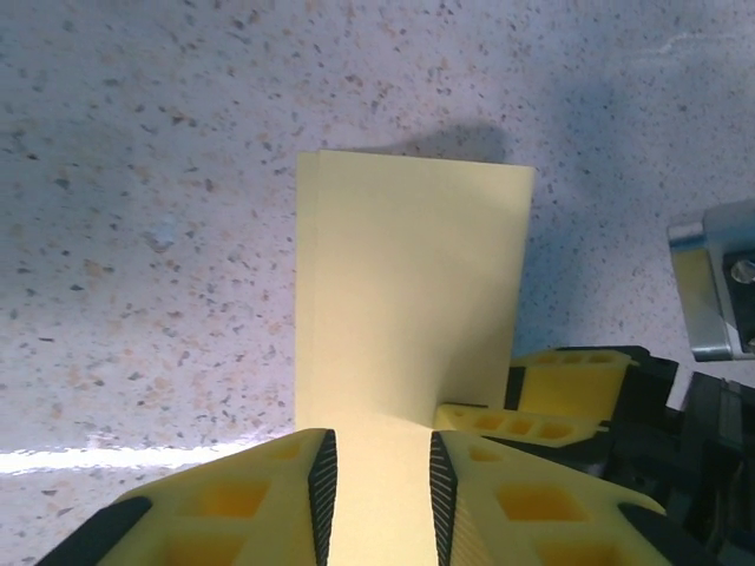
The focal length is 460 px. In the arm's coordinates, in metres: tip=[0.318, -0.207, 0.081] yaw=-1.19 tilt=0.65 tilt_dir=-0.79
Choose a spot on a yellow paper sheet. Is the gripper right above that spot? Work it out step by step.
Yellow paper sheet: at (409, 242)
Going straight down, the gripper lands at: (260, 345)
Offset right in the picture ≈ 0.054 m
Offset up in the picture ≈ 0.031 m
Picture right, in the arm's axes = (cos(yaw), sin(yaw)) = (cos(-1.19), sin(-1.19)) = (0.372, -0.928)
Picture up, in the arm's axes = (-sin(yaw), cos(yaw)) = (0.928, 0.372)
Move = offset right · picture right + offset up · picture up = 0.054 · (0.372, -0.928) + 0.031 · (0.928, 0.372) = (0.049, -0.039) m
New position = tip + move = (0.318, -0.207) + (0.049, -0.039) = (0.367, -0.246) m
Distance to move = √(0.049² + (-0.039)²) = 0.063 m
Lined up (within 0.02 m)? 0.063 ≥ 0.02, so no
